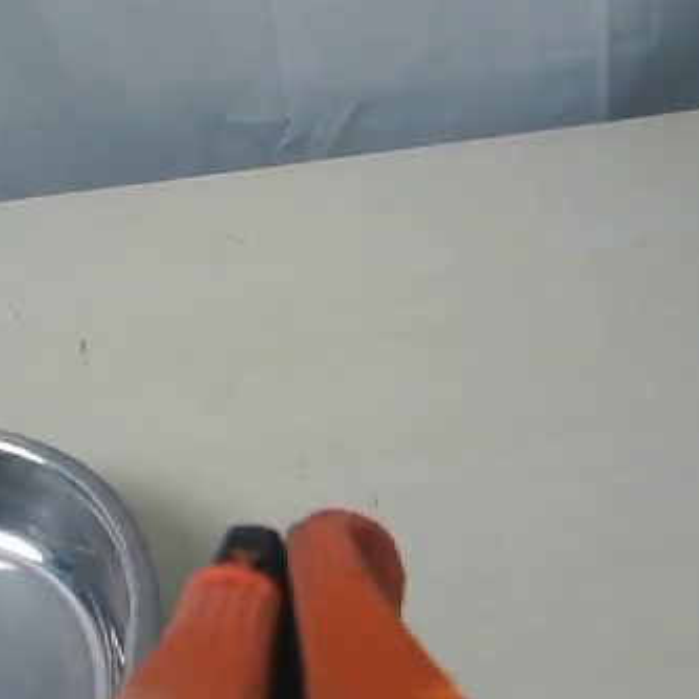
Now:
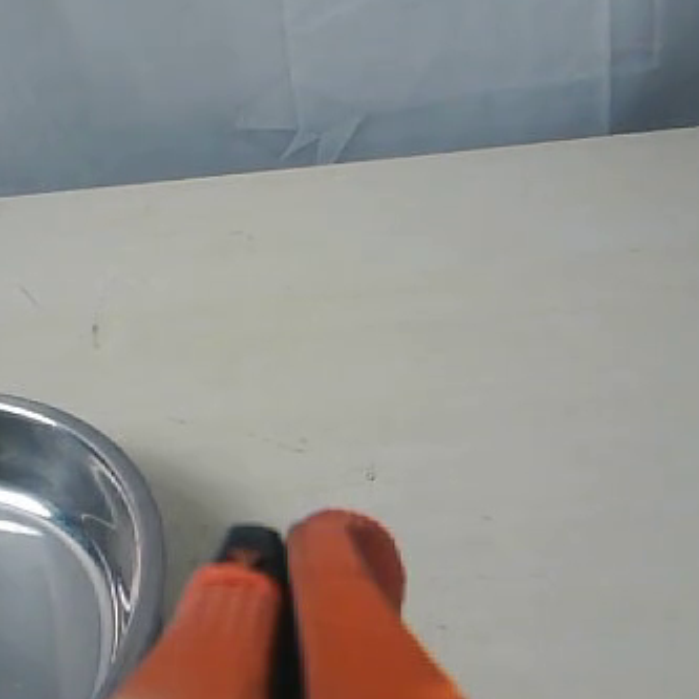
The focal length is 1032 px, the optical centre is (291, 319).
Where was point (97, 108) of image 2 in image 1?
[79, 106]
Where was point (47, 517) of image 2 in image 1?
[35, 560]
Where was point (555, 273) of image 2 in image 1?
[557, 274]
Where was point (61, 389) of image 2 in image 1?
[49, 414]
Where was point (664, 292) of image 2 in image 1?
[671, 293]
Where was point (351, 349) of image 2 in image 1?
[348, 363]
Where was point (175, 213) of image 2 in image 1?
[163, 216]
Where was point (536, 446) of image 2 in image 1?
[543, 466]
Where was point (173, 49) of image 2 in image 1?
[155, 43]
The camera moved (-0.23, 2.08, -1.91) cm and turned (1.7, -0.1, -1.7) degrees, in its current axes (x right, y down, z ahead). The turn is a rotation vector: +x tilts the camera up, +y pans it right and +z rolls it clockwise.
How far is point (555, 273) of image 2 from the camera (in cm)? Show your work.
Match in image 1: (557, 274)
Lens distortion: small
Corrected for the turn = (557, 274) rotated by (-1.7, 0.1, 1.7) degrees = (559, 313)
Parallax in y = 313 - 273 = 40 px
Pixels from centre = 313 - 319 = -6 px
Depth = (focal length * move down - pixels from centre * move ahead) / parallax = (1032 * 2.08 - (-6) * (-1.91)) / 40 = (2146.56 - 11.46) / 40 = 2135.1 / 40 = 53.4 cm
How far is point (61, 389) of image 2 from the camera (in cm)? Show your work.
Match in image 1: (49, 414)
Lens distortion: small
Corrected for the turn = (49, 414) rotated by (-1.7, 0.1, 1.7) degrees = (47, 438)
Parallax in y = 438 - 389 = 49 px
Pixels from centre = 438 - 319 = 119 px
Depth = (focal length * move down - pixels from centre * move ahead) / parallax = (1032 * 2.08 - 119 * (-1.91)) / 49 = (2146.56 - (-227.29)) / 49 = 2373.85 / 49 = 48.4 cm
